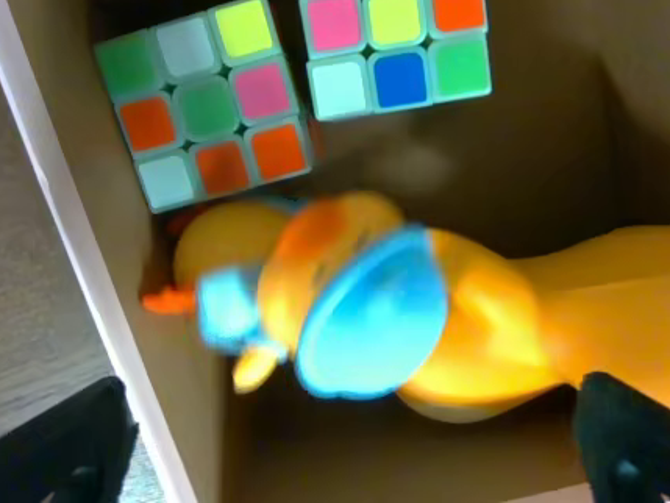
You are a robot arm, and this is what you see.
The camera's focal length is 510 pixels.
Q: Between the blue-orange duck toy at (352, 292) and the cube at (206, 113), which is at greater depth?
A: The cube.
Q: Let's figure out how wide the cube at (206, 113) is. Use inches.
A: Just about 0.7 inches.
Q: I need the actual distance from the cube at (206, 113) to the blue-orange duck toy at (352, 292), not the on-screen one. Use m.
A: Roughly 0.074 meters in a straight line.
